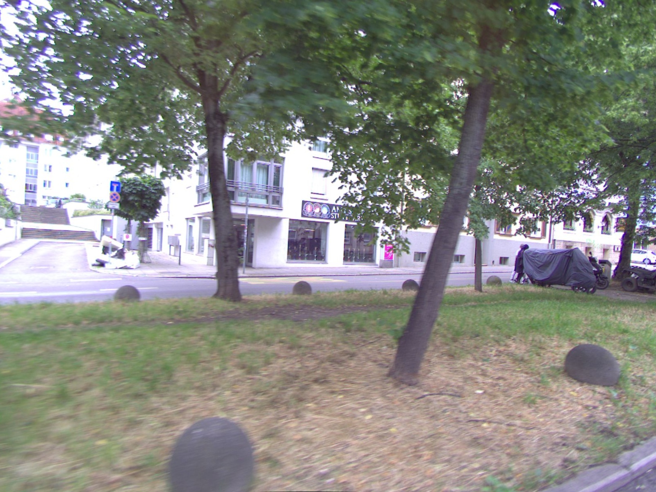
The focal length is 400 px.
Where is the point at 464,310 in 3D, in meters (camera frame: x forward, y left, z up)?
(7.42, -2.47, -1.12)

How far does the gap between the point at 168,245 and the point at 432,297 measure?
26.5m

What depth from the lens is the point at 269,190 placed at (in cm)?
1856

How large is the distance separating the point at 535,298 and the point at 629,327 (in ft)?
10.3

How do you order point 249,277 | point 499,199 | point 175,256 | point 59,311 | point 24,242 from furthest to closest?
1. point 24,242
2. point 175,256
3. point 249,277
4. point 499,199
5. point 59,311

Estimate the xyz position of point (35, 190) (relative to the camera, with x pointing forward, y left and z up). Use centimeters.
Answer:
(7401, 5536, 999)

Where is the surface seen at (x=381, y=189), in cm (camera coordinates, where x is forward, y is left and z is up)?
(909, -120, 121)

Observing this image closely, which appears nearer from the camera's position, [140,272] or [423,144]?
[423,144]

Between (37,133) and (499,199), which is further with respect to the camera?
(499,199)

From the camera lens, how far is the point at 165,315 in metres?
6.09

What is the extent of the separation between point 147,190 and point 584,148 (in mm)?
17584

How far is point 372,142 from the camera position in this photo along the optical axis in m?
4.79

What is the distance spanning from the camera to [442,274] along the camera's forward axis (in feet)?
12.6

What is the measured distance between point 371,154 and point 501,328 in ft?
14.8

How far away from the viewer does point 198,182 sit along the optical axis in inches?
757

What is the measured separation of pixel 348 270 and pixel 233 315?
1293 cm

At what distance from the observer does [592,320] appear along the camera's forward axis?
669 cm

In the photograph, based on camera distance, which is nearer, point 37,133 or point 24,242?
point 37,133

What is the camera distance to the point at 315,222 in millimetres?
22906

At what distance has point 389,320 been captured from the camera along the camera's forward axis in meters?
6.37

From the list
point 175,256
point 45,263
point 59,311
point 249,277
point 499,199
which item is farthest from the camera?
point 175,256

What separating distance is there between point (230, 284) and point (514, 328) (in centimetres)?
513

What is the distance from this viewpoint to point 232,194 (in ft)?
57.6
